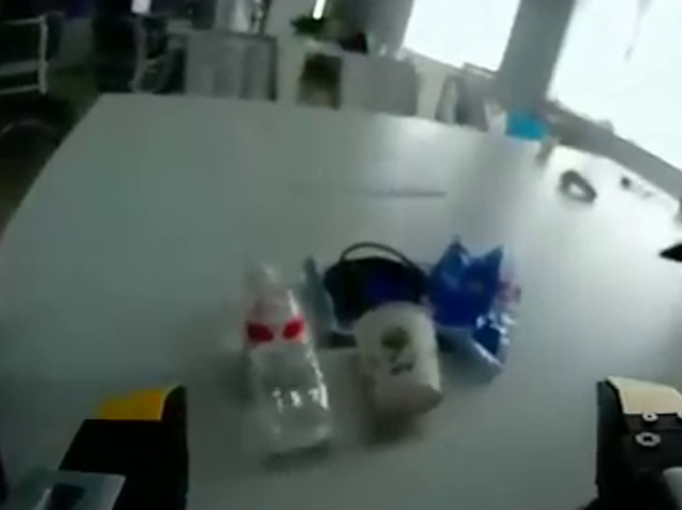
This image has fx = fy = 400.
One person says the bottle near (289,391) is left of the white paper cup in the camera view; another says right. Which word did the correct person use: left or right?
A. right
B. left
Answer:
B
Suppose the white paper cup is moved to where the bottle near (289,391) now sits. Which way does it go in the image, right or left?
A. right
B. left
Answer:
B
